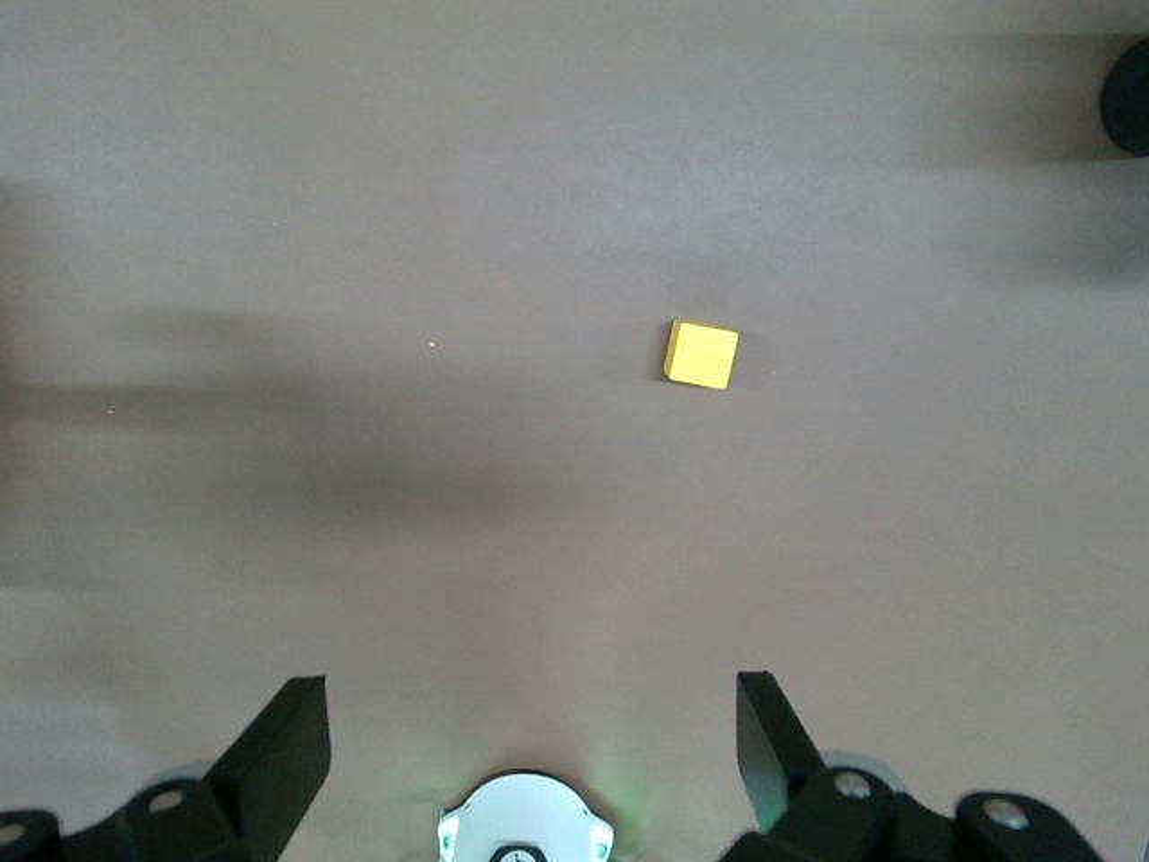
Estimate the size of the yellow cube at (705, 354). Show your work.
Actual size ≈ 5.6 cm
Edge pixels: (668, 348), (733, 360)
Size in pixels = √((733 − 668)² + (360 − 348)²) = 66 px
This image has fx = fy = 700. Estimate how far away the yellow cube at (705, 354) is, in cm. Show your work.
Depth = focal length × actual size / size in pixels = 700 × 5.6 / 66 = 59.4 cm
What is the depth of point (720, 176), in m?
0.595
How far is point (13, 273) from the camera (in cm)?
62.5
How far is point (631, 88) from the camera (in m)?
0.579
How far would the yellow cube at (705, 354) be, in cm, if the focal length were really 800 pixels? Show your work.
Depth = focal length × actual size / size in pixels = 800 × 5.6 / 66 = 67.9 cm
